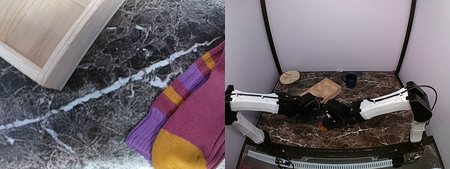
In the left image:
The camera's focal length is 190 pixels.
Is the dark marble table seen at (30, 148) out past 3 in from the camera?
Yes.
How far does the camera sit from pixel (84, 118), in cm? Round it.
Approx. 17 cm.
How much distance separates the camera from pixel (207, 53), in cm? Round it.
Approx. 17 cm.
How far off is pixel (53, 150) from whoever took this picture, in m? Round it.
Approx. 0.16 m.
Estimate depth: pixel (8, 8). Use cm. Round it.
Approx. 14 cm.
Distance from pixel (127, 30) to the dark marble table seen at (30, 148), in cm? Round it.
Approx. 14 cm.
